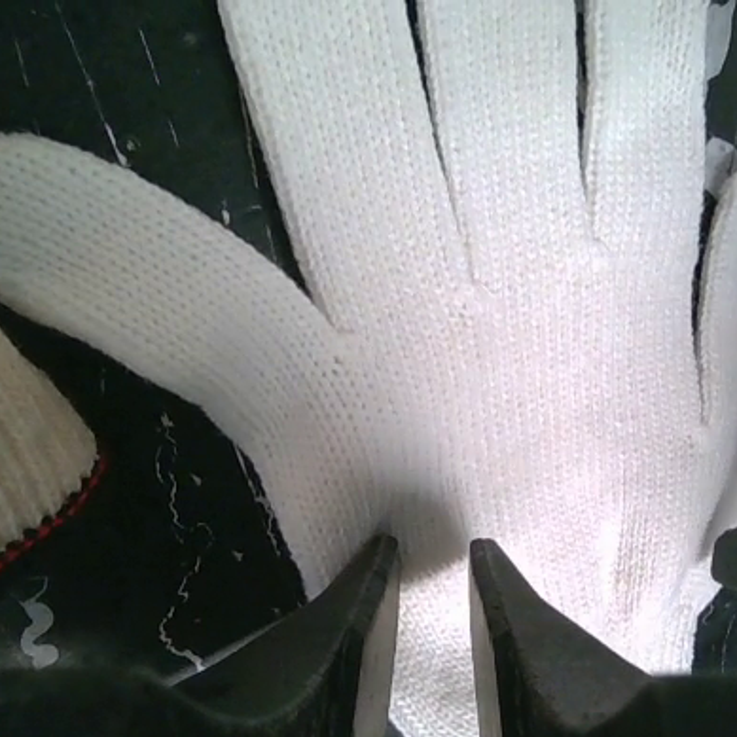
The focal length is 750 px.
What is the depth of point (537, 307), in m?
0.146
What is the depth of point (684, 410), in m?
0.172
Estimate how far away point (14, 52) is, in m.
0.100
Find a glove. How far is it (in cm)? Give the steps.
Location: (493, 364)
Edges: (258, 469), (704, 41)
Size in the image = sqrt((704 - 258)^2 + (469 - 41)^2) = 618 px
Real size: about 11.9 cm
Distance from the camera = focal length * real size / size in the image = 750 * 11.9 / 618 = 14.4 cm
